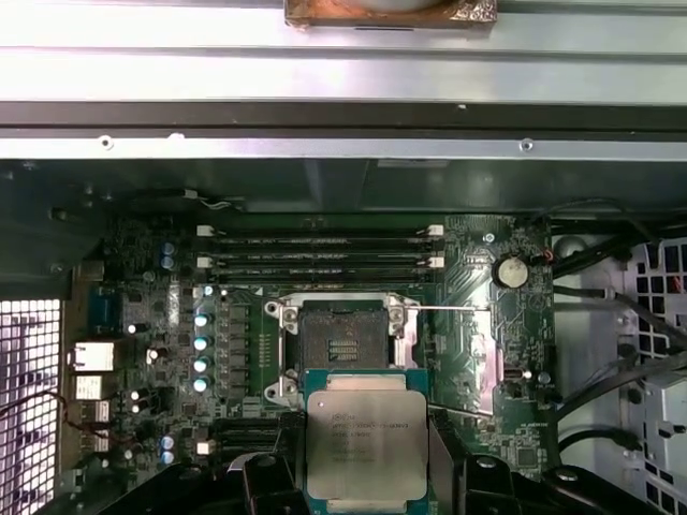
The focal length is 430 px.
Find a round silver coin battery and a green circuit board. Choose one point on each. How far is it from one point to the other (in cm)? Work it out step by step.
Round silver coin battery: at (510, 271), depth ≈ 28.2 cm
Green circuit board: at (483, 269), depth ≈ 28.7 cm
Gap across the image ≈ 1.6 cm
Depth gap = 28.7 − 28.2 = 0.5 cm
Straight-line distance = √(gap across the image² + depth gap²) = √(1.6² + 0.5²) = 1.7 cm
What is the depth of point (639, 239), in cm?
28.9
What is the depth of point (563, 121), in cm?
14.0
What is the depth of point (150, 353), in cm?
26.7
